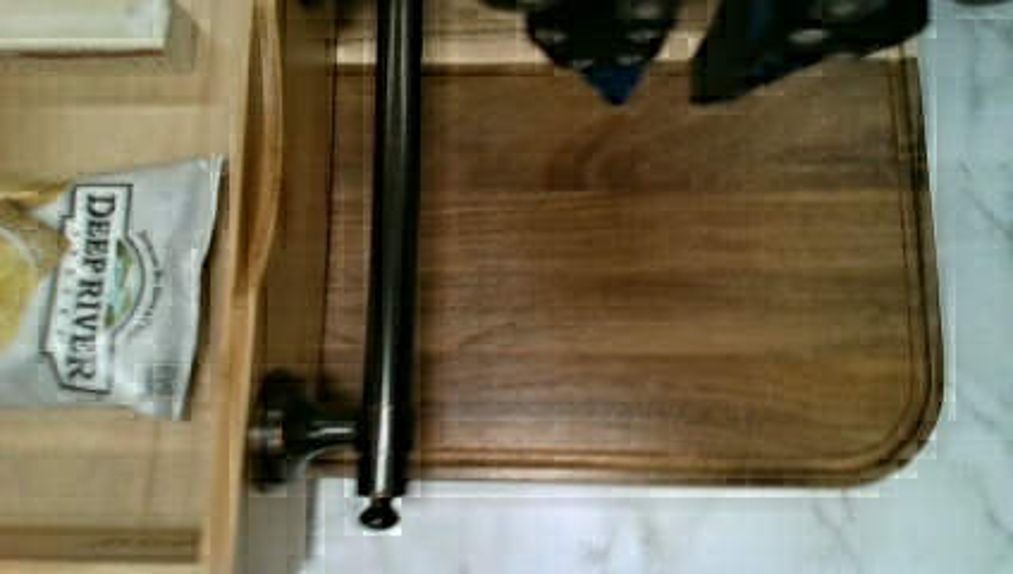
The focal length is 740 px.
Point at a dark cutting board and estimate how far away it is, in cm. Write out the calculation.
Position in the image: (679, 326)
Edges: (678, 68), (678, 481)
Span in the image = 481 - 68 = 413 px
True span: about 21.8 cm
Distance = focal length * true span / span in the image = 740 * 21.8 / 413 = 39.1 cm
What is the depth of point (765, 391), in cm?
37.0
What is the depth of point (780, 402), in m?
0.369
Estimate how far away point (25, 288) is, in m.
0.342
